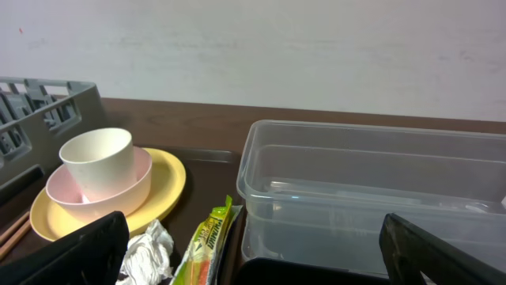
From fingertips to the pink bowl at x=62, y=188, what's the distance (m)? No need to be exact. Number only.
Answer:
0.30
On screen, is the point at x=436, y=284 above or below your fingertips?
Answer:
below
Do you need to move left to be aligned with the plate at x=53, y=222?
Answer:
yes
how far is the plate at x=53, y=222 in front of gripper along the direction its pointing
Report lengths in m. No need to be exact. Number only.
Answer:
0.16
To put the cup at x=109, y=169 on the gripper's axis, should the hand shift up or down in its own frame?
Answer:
down
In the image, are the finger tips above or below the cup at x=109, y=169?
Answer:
below
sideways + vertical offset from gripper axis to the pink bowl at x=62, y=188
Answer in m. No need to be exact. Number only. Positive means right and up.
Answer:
(-0.22, -0.10)
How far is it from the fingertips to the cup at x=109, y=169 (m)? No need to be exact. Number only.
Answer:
0.24
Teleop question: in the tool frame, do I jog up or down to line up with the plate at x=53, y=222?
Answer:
down
